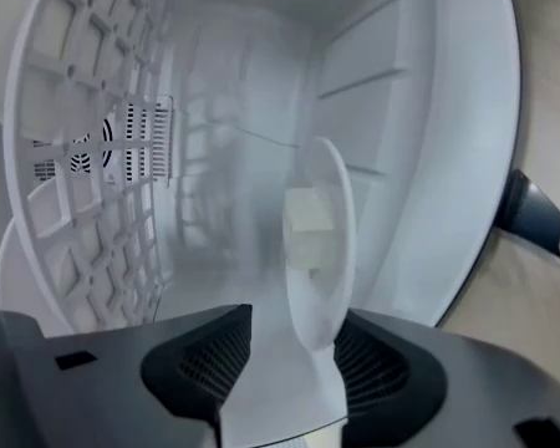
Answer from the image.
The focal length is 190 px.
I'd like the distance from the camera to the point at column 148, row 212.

About 18 cm

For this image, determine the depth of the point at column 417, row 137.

About 7 cm

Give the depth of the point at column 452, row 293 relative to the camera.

About 6 cm

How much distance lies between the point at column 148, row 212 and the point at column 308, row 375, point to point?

About 23 cm

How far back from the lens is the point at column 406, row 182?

About 8 cm

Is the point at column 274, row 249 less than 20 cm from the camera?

No

